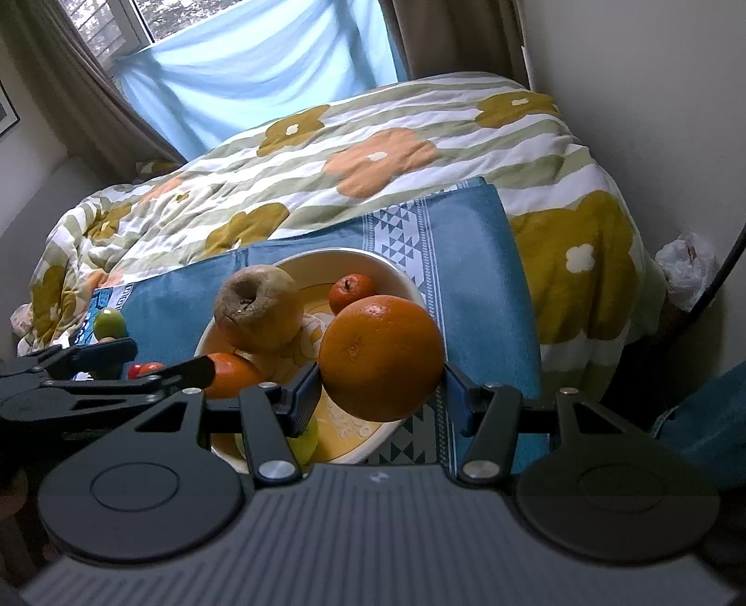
1. If I'm looking through this camera, how far away is the mandarin @ (x=382, y=356)? Round it.
About 5 in
2. Check whether the width of the mandarin @ (x=382, y=356) is under 4.4 in. Yes or no?
Yes
3. what is distance of the large brown apple to the camera
Round it.
About 10 in
